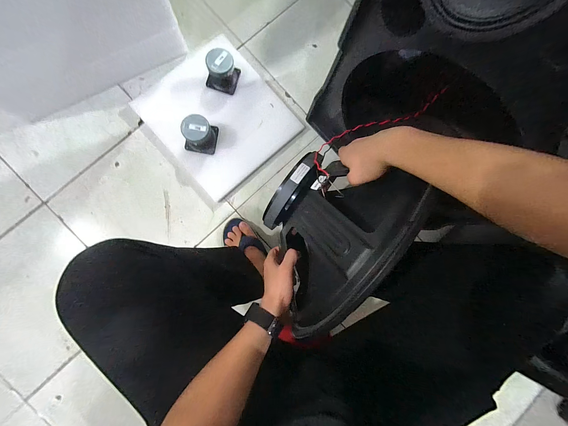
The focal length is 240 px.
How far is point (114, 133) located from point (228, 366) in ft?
2.585

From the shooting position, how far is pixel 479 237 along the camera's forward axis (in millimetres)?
395

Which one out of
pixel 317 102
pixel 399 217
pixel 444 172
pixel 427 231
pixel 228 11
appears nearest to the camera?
pixel 444 172

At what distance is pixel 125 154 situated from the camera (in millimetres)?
773

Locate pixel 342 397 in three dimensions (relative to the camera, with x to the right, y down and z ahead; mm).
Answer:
(101, 320, 416)

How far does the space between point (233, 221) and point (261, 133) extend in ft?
0.988

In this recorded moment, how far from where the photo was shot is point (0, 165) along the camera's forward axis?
725mm

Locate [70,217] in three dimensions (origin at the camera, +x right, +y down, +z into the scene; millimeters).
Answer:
(-663, 14, 748)

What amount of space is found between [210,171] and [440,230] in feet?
2.098

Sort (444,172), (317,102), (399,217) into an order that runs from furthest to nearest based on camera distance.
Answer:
(317,102), (399,217), (444,172)

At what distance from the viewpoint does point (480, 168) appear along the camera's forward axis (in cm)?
23.1

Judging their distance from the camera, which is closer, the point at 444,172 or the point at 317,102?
the point at 444,172

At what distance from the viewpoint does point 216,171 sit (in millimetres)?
777

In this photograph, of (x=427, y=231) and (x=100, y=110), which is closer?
(x=427, y=231)

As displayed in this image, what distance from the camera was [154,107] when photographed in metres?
0.767

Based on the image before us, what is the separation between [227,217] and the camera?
30.83 inches

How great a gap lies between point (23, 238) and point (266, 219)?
2.692 ft

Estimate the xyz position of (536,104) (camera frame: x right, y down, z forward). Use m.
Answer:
(0.339, -0.145, 0.323)

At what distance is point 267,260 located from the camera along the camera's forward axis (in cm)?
47.2

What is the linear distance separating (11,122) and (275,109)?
81.1 centimetres

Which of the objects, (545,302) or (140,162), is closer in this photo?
(545,302)

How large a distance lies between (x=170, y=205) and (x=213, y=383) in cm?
57.7

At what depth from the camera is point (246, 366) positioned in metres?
0.356
